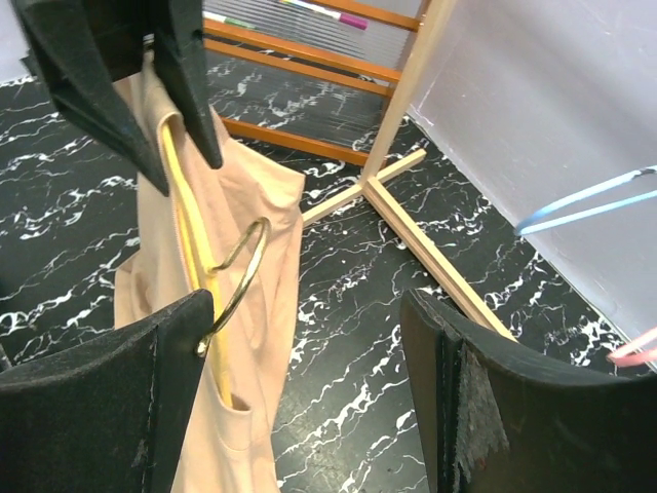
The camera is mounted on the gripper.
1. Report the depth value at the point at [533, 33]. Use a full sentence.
The distance between the lens and the point at [533, 33] is 53.8 centimeters.
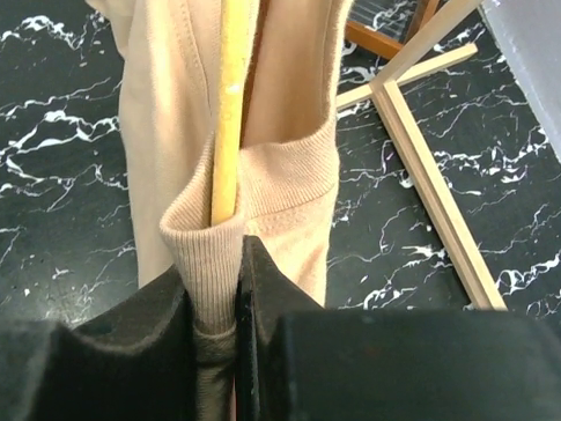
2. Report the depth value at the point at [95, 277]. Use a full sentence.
The distance between the lens and the point at [95, 277] is 44.0 centimeters.
